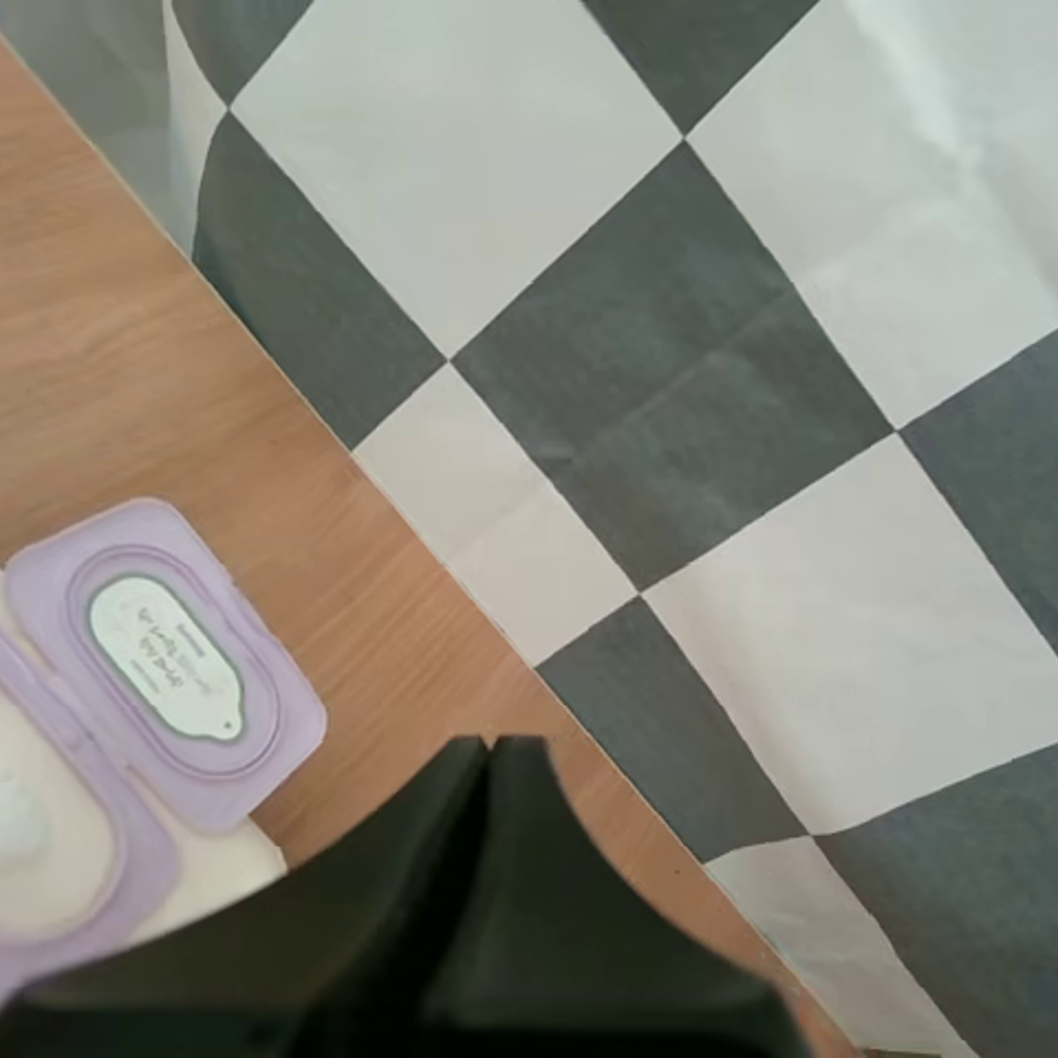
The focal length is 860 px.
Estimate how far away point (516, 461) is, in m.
0.443
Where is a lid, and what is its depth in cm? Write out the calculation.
Position in the image: (157, 655)
Opposite edges: (71, 529), (268, 789)
Apparent size = √((268 − 71)² + (789 − 529)²) = 326 px
Physical size ≈ 10.9 cm
Distance = focal length × physical size / apparent size = 860 × 10.9 / 326 = 28.8 cm
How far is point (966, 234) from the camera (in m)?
0.328
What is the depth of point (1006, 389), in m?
0.340
